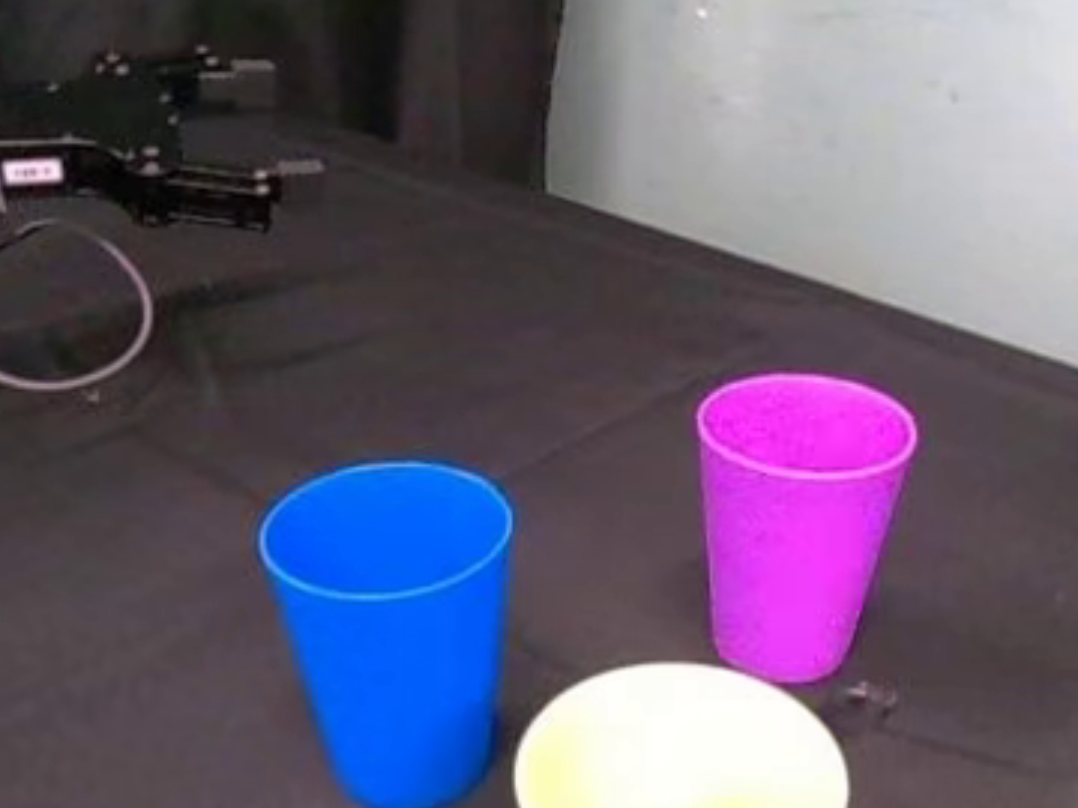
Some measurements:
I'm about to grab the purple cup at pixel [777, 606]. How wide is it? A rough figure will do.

53 millimeters

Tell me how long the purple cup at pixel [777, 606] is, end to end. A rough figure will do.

96 millimeters

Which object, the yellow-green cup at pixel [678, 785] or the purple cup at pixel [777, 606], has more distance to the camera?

The purple cup

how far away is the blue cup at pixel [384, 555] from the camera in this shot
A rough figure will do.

338 millimeters

